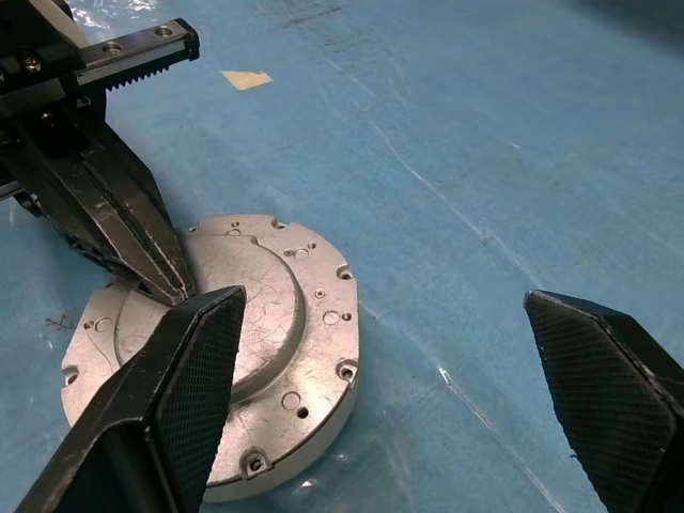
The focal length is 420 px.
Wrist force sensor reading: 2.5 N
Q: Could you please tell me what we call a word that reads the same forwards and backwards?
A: A palindrome
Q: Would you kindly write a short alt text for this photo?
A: Black gripper fingers reach over a blue surface near a round, scratched metal part.
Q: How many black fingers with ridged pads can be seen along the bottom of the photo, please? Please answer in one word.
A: Two
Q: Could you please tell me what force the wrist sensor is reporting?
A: The wrist sensor is reporting a force of 2.5 N.
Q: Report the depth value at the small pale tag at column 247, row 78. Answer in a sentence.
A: The small pale tag at column 247, row 78 lies at roughly 30.6 centimetres from the camera.
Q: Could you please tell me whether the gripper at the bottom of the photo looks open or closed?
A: It looks open.
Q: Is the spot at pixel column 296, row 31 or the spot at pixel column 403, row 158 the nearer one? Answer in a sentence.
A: The nearer to the camera, of the spot at pixel column 296, row 31 and the spot at pixel column 403, row 158, is the spot at pixel column 403, row 158.
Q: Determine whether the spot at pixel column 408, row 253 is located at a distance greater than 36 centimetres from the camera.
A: no
